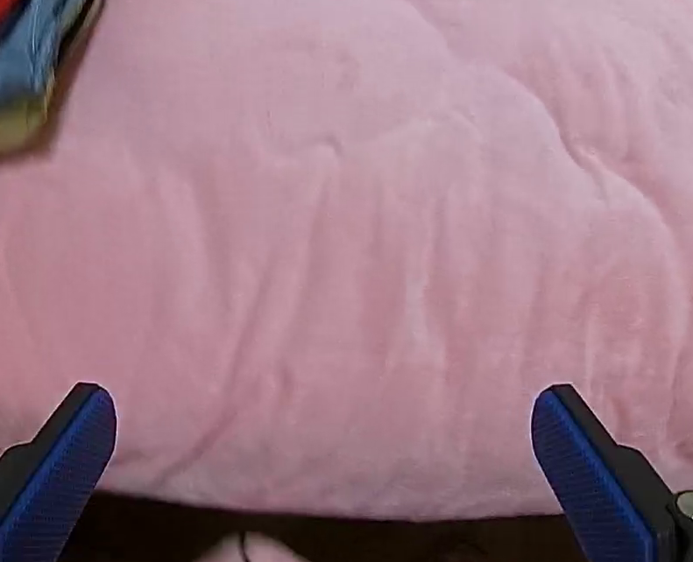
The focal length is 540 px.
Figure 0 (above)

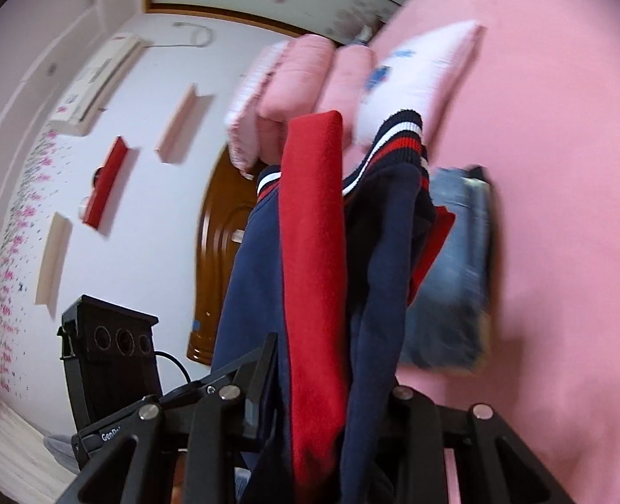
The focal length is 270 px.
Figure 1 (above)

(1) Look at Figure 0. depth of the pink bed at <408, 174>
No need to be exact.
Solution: The camera is 48 cm from the pink bed at <408, 174>.
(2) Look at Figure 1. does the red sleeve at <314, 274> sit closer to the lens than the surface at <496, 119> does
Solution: yes
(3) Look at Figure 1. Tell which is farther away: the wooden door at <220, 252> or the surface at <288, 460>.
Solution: The wooden door at <220, 252> is the more distant one.
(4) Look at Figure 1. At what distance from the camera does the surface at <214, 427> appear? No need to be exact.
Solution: The depth is 6 cm.
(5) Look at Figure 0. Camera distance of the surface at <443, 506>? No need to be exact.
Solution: 41 cm.
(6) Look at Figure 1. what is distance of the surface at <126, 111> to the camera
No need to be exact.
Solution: 125 cm.
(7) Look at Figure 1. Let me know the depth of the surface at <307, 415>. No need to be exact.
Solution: The depth is 7 cm.
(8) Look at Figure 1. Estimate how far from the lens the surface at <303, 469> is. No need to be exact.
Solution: The camera is 6 cm from the surface at <303, 469>.
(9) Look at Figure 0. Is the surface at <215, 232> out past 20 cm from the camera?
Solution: yes
